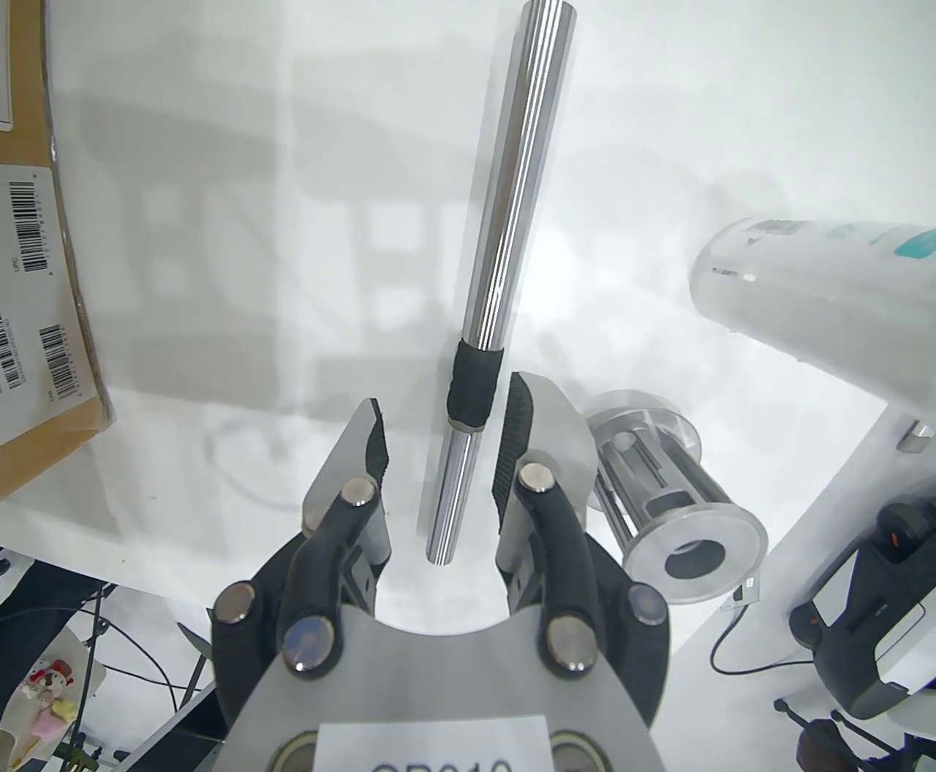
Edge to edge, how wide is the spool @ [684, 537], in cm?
About 3.9 cm
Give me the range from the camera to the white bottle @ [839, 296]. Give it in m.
About 0.076 m
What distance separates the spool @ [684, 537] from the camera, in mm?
About 109 mm
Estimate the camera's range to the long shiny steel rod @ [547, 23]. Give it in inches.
About 3.7 in
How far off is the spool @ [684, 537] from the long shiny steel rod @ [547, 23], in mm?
About 161 mm
